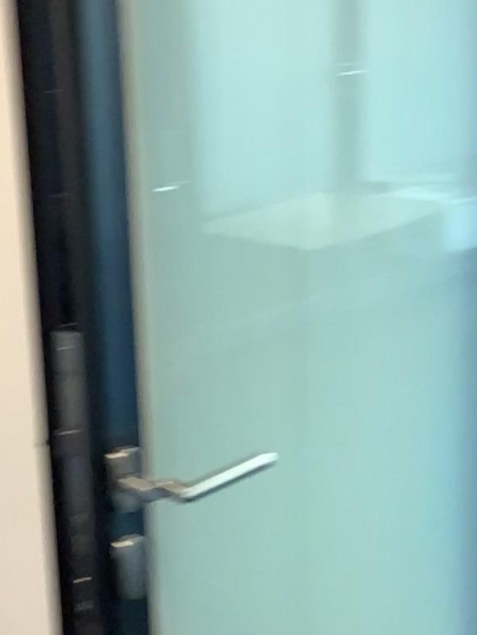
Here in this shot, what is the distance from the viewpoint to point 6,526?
1.78 metres

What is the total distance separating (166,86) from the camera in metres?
1.47

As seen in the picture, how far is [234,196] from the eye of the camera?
159 cm

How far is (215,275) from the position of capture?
1587mm

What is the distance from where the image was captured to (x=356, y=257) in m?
1.81

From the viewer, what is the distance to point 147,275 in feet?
4.88

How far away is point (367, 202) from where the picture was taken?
1.81 m

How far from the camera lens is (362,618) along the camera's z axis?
6.49 ft

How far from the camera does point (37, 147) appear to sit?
4.13ft
